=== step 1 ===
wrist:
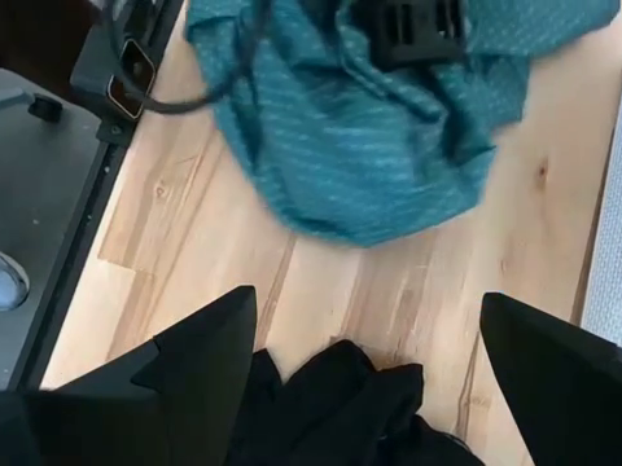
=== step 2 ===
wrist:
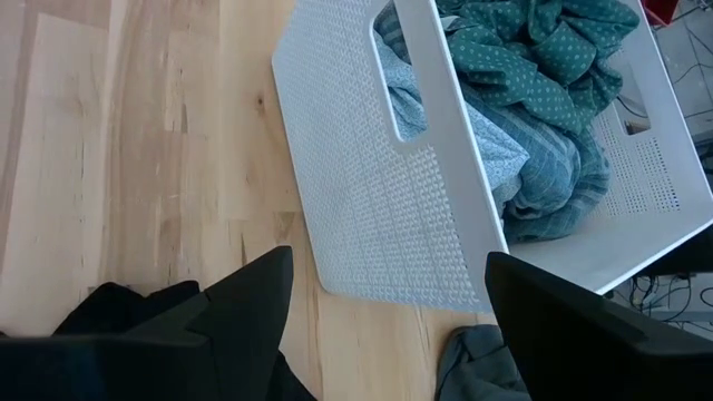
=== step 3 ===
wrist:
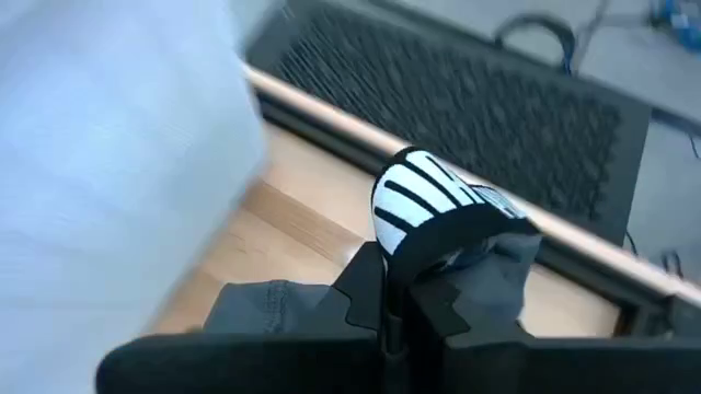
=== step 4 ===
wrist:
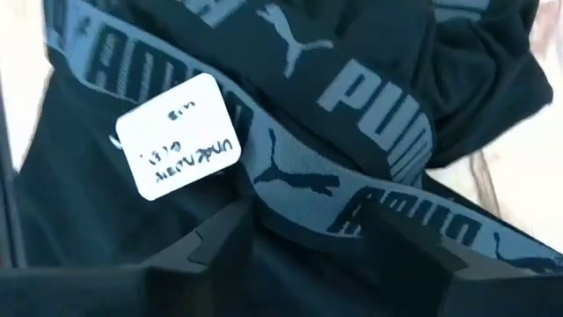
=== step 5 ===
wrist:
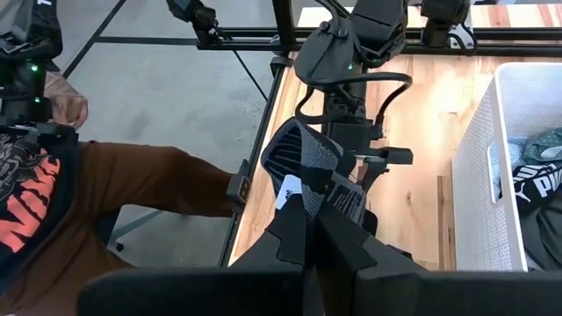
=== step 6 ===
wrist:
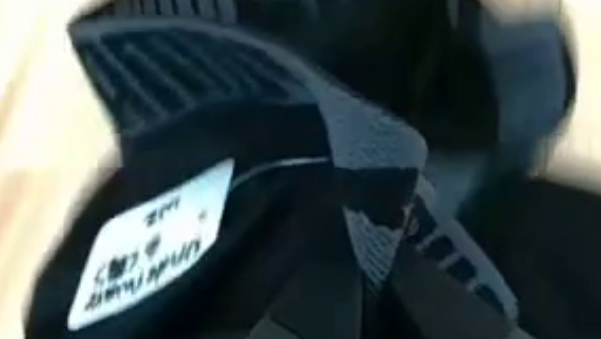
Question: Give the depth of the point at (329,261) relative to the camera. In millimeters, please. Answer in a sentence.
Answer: I'd estimate 94 mm.

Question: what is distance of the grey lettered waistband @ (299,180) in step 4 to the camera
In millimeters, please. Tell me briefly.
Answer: Looks like 106 mm.

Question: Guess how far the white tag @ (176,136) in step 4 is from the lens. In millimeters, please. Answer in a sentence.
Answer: It's 109 mm away.

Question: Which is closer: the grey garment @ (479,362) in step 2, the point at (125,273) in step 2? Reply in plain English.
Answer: The point at (125,273) in step 2, by the look of it.

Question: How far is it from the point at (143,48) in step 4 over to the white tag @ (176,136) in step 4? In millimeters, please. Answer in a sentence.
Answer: I'd say 37 mm.

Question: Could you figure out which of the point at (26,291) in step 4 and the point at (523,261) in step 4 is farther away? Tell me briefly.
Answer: The point at (523,261) in step 4, by depth.

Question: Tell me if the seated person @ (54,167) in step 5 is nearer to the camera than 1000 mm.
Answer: yes

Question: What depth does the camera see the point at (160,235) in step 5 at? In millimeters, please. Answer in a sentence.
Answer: I'd say 1359 mm.

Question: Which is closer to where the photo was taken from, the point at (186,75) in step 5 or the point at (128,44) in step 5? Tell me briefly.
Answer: Closer: the point at (186,75) in step 5

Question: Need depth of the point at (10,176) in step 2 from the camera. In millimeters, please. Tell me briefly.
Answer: 243 mm, roughly.

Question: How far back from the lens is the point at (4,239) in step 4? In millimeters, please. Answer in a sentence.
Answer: That's 203 mm.

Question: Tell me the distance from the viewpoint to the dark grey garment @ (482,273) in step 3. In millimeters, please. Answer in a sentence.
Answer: That's 93 mm.

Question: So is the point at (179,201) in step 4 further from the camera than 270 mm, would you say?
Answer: no

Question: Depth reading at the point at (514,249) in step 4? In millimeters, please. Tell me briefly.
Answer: 110 mm.

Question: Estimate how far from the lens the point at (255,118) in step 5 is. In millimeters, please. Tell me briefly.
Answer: Approximately 1618 mm.

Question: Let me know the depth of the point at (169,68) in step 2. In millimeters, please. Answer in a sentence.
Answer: The camera is 321 mm from the point at (169,68) in step 2.

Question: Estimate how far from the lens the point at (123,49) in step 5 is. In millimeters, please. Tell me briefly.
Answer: 2155 mm.

